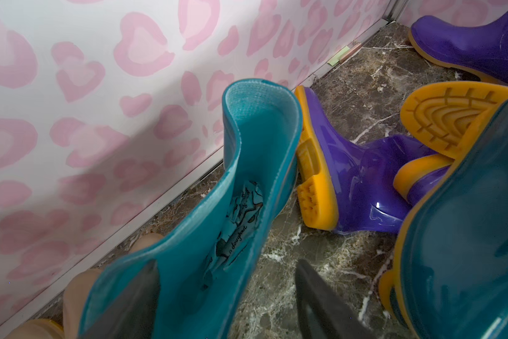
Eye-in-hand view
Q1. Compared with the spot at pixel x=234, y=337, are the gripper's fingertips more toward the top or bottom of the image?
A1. top

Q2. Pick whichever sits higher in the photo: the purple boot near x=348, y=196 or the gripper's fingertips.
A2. the purple boot near x=348, y=196

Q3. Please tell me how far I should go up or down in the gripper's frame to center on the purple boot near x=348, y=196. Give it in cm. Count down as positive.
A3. 10

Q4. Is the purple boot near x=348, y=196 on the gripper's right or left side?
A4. right

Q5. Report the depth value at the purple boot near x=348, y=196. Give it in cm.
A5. 30

